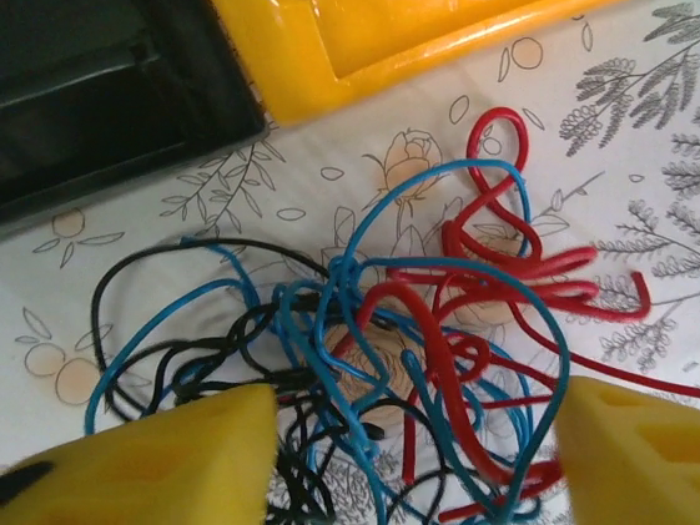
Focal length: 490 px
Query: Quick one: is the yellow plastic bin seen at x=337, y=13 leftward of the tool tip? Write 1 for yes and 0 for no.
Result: 1
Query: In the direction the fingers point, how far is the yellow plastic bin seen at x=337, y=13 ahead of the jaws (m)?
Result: approx. 0.027 m
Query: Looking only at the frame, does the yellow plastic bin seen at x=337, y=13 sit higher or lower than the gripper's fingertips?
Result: higher
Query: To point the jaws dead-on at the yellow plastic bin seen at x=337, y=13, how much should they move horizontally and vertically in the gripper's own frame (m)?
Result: left by 0.014 m; up by 0.068 m
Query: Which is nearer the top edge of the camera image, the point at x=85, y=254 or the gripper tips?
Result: the point at x=85, y=254
